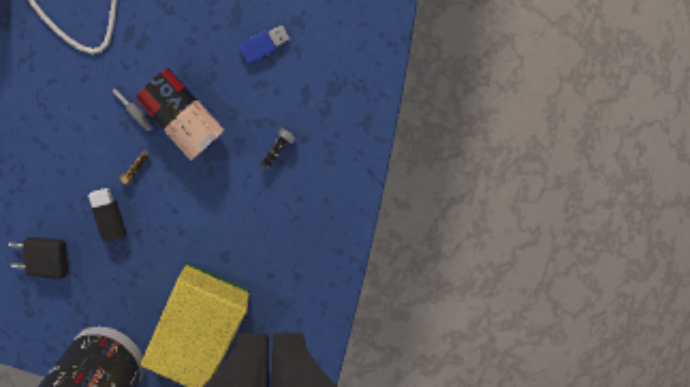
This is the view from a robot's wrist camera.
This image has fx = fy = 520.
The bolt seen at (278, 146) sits 264 mm from the gripper's fingertips.
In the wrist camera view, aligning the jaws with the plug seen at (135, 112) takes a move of 105 mm left and 40 mm up.
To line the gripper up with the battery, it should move 65 mm left and 40 mm up.
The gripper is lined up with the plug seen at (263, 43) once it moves 8 mm left and 89 mm up.
